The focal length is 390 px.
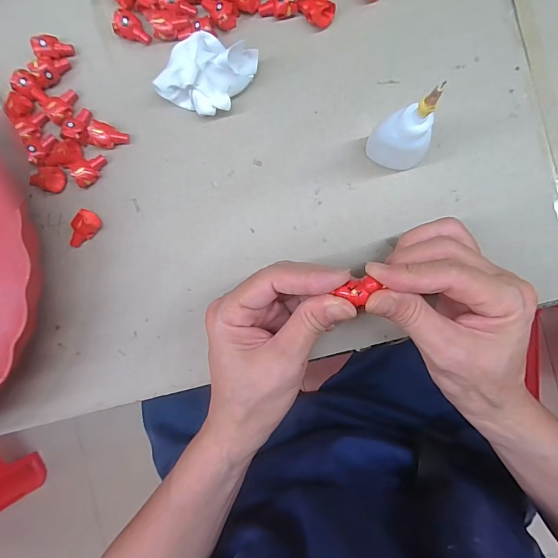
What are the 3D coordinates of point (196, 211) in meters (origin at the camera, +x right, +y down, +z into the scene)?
(-0.058, -0.047, 0.274)

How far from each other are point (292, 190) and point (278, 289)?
91mm

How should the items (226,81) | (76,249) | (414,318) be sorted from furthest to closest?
(76,249) → (226,81) → (414,318)

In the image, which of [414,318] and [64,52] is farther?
[64,52]

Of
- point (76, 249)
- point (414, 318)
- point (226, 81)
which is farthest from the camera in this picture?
point (76, 249)

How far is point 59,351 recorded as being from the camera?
0.28m

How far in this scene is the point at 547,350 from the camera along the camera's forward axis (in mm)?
930

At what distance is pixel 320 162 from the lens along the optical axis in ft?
0.88

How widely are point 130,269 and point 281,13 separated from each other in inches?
8.10

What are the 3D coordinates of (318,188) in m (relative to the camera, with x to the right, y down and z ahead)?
(0.027, -0.063, 0.268)

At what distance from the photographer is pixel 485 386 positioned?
0.673 ft

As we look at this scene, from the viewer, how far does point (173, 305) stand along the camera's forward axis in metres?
0.27

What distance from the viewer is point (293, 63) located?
271 millimetres

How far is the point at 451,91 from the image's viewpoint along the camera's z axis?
265 millimetres

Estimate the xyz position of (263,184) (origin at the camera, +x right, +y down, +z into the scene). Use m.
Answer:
(-0.011, -0.066, 0.271)

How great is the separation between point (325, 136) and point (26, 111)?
0.21 metres

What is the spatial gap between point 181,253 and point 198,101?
10.3cm

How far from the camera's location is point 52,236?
0.28 meters

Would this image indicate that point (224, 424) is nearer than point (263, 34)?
Yes

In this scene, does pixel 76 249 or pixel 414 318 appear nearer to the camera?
pixel 414 318

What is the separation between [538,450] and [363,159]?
0.683ft

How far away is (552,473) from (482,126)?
0.22 metres

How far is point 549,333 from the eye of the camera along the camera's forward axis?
92.8 cm
